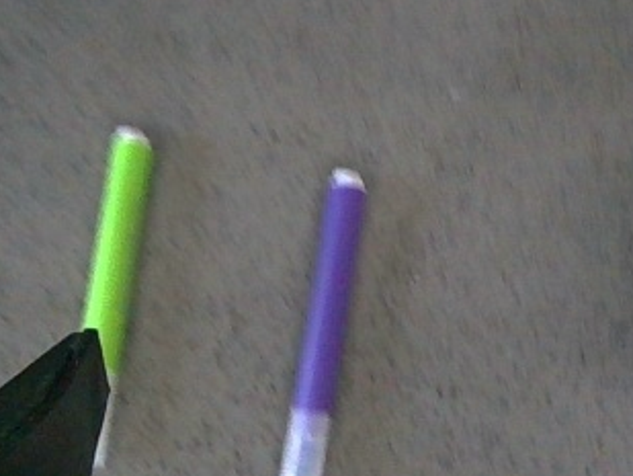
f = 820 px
Looking at this photo, what's the depth of the point at [220, 25]? No need to be exact. 362 mm
Not the pixel distance, the real one: how far is the point at [334, 83] from the point at [568, 397]? No need to be exact. 164 mm
At what distance from the camera does the point at [568, 397] appear? No need to be exact. 329 mm
What's the distance from my viewpoint to the point at [330, 120]? No need to be exact. 353 mm
Give the depth of the point at [334, 83] relative to the camera. No need to be exact. 357 mm
How far back from the lens is the point at [593, 140]? No need to be exact. 356 mm
